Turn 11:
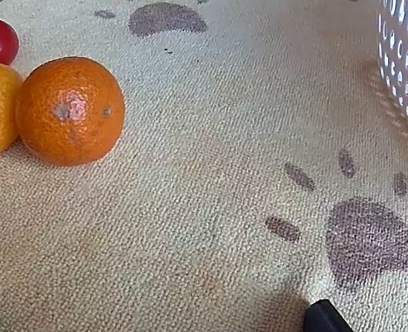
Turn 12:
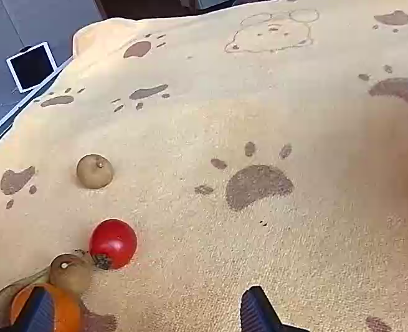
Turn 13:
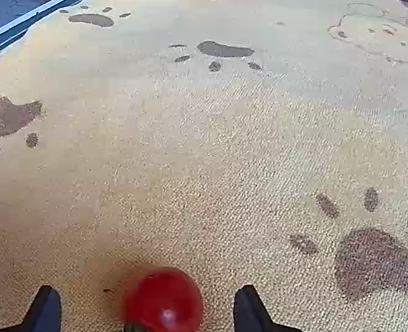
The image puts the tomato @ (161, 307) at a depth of 11.9 cm.
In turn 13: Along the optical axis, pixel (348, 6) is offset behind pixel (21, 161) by 14.2 cm.
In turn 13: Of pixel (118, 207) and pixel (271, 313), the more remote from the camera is pixel (118, 207).
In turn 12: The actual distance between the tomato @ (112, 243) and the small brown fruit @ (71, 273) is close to 3.0 cm.
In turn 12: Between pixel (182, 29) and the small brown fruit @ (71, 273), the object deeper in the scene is pixel (182, 29).
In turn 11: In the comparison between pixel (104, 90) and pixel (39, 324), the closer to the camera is pixel (39, 324).
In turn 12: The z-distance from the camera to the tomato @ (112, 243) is 21.2 cm.
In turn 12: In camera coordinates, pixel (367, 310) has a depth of 16.0 cm.
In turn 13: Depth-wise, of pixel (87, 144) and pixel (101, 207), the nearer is pixel (101, 207).
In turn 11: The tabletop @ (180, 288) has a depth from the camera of 11.3 cm.
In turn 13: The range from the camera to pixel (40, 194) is 18.2 cm.
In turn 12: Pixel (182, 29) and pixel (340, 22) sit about 20.8 cm from each other.
